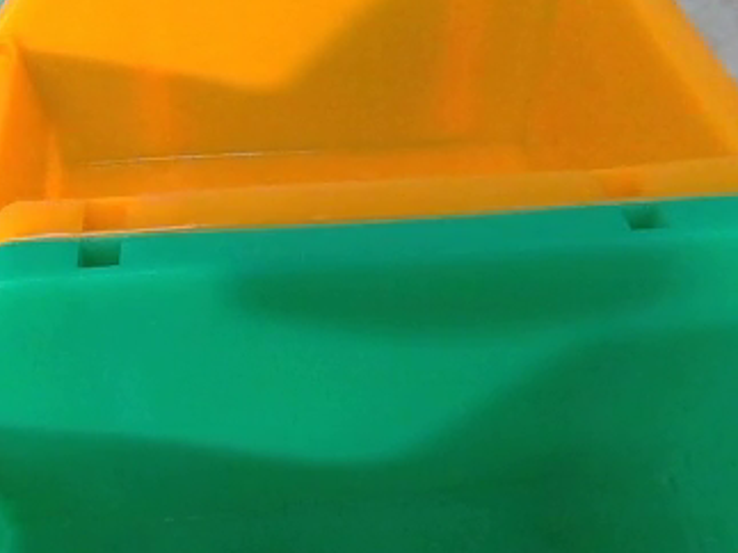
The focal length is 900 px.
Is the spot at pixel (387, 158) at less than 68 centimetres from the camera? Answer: yep
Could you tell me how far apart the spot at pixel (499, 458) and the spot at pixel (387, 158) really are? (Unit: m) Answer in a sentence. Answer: A straight line from the spot at pixel (499, 458) to the spot at pixel (387, 158) would be 0.12 metres long.
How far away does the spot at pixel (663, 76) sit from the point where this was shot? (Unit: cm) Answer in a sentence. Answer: The spot at pixel (663, 76) lies at roughly 19 centimetres from the camera.
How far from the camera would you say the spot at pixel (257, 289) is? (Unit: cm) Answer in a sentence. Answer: In camera coordinates, the spot at pixel (257, 289) has a depth of 14 centimetres.
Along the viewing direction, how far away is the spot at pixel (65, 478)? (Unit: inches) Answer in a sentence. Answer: From the viewpoint of this photo, the spot at pixel (65, 478) is 7 inches away.
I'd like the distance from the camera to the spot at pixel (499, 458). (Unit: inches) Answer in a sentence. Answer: The distance between the lens and the spot at pixel (499, 458) is 7 inches.
